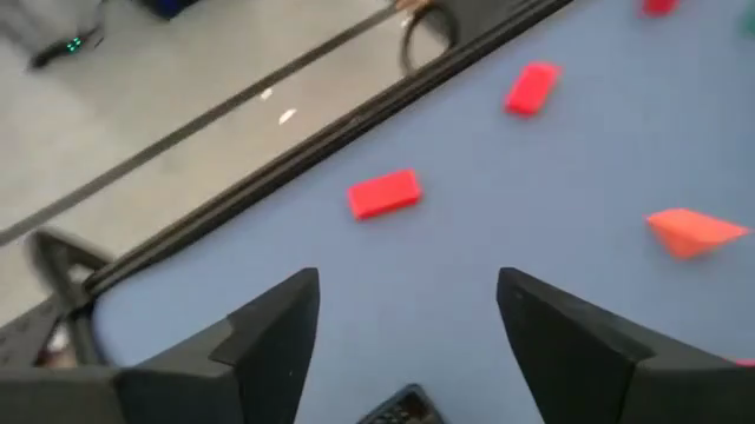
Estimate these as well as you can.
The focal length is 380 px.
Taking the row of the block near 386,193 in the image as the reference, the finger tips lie below it.
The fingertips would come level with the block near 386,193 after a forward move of 246 mm.
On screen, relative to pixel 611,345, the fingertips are higher.
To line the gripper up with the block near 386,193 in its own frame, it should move 6 mm to the left and 47 mm down.
